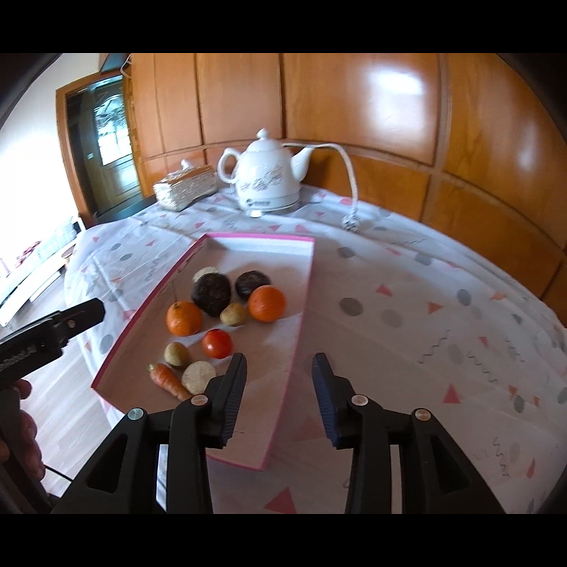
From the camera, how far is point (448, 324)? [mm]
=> approx. 232mm
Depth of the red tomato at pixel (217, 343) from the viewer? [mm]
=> approx. 197mm
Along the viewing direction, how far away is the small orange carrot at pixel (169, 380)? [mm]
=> approx. 173mm
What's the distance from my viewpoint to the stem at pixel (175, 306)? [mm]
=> approx. 215mm
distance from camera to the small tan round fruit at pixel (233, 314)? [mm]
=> approx. 223mm
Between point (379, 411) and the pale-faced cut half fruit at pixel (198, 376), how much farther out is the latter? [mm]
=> approx. 103mm
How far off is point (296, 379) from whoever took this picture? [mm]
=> approx. 194mm
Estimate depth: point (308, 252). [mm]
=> approx. 321mm
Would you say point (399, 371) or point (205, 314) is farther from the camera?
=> point (205, 314)
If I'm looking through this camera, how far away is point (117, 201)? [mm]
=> approx. 2899mm
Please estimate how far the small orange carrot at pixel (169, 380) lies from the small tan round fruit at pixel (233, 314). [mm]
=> approx. 95mm
